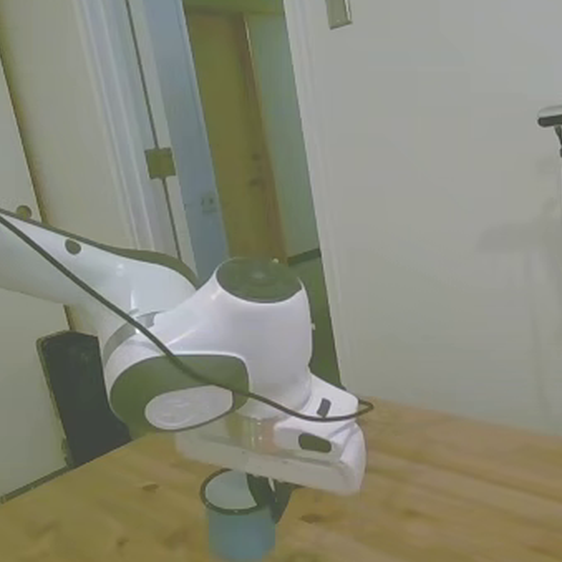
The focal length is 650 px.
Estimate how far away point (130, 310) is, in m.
0.547
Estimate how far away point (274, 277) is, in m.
0.539
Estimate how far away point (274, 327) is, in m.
0.529
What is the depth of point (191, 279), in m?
0.617
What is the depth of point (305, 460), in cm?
65.1
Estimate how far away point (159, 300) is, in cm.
55.4
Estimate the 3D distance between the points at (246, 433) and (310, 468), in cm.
8.8
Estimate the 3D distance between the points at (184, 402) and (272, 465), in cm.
17.6
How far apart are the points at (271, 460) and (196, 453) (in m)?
0.085
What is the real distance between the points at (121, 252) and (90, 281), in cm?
4.0
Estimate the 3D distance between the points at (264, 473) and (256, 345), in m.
0.204
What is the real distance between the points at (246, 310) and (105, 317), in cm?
13.9
